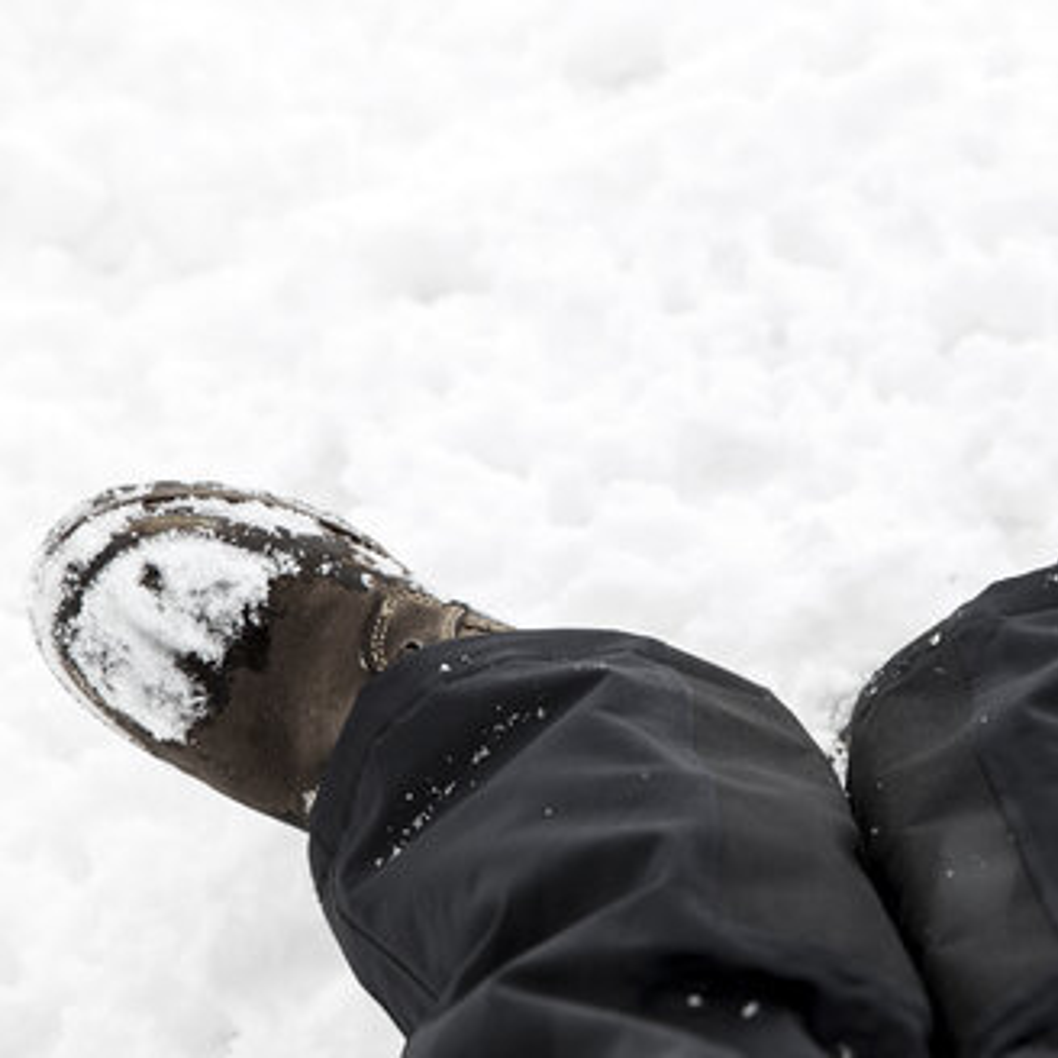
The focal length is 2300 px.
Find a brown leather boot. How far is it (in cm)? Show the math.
Location: (227, 630)
Opposite edges: (37, 585), (504, 630)
Span in pixels = sqrt((504 - 37)^2 + (630 - 585)^2) = 469 px
Physical span: about 17.0 cm
Distance = focal length * physical span / span in pixels = 2300 * 17.0 / 469 = 83.4 cm
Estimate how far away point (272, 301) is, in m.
0.98
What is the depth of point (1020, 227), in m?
0.96
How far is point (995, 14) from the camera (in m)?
1.01
